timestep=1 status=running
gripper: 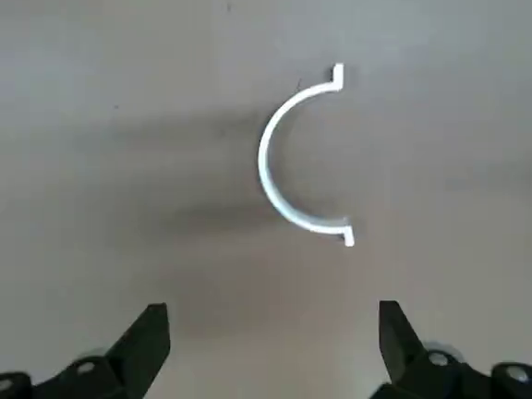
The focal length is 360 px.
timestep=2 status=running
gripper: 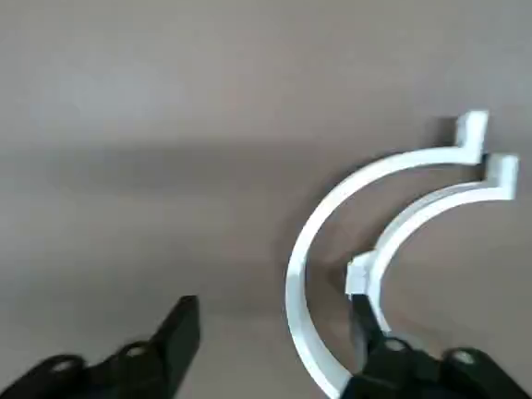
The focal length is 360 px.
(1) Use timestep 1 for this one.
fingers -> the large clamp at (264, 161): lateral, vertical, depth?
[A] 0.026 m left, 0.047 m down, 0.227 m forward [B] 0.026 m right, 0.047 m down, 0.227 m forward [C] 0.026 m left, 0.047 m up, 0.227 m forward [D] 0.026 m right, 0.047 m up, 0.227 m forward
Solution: C
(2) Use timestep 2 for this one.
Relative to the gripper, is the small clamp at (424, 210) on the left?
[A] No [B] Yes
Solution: A
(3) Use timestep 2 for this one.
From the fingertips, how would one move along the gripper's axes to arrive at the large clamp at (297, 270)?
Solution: 0.009 m right, 0.001 m up, 0.038 m forward
